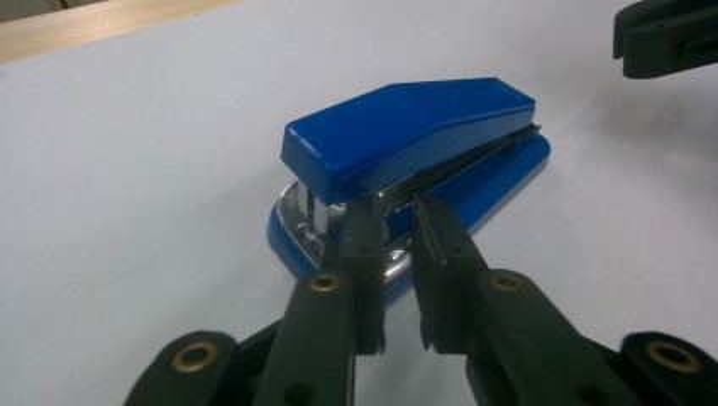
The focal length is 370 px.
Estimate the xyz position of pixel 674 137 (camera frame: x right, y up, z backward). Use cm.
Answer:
(17.7, 3.7, -20.5)

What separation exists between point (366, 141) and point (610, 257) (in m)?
0.12

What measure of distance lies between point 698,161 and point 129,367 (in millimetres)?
273

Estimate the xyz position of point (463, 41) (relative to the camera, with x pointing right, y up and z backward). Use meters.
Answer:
(0.072, 0.112, -0.253)

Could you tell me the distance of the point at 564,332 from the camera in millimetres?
57

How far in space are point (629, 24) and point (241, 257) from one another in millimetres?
213

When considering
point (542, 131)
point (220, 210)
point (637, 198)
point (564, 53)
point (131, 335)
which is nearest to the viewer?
point (131, 335)

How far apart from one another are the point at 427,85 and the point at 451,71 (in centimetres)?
12.8

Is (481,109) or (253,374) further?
(481,109)

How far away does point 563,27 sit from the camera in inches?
11.00

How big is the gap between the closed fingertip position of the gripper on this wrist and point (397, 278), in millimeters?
19

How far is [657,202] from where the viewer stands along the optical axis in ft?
0.56

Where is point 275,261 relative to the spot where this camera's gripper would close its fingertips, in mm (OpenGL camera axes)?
(-41, -14, -23)

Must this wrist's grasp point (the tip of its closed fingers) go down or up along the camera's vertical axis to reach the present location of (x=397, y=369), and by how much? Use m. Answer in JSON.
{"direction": "down", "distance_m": 0.046}

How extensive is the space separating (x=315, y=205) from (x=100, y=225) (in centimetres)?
10.2

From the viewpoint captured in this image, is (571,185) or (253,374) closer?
(253,374)

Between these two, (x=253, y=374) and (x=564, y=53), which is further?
(x=564, y=53)

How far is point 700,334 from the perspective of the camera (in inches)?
5.23

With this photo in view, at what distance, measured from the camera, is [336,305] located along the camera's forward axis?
0.210 feet

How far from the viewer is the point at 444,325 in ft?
0.25

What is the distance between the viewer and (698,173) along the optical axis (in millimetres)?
188

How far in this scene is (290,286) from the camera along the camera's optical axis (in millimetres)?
131

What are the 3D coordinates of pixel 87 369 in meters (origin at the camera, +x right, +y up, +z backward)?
(-0.082, -0.050, -0.109)

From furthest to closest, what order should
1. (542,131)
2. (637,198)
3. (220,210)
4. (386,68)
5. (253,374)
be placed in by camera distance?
(386,68) > (542,131) > (637,198) > (220,210) > (253,374)

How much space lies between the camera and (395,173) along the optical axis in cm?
9.0

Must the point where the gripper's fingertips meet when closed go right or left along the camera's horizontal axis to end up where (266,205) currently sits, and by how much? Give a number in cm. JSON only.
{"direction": "left", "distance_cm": 4.8}

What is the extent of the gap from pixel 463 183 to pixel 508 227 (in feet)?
0.09
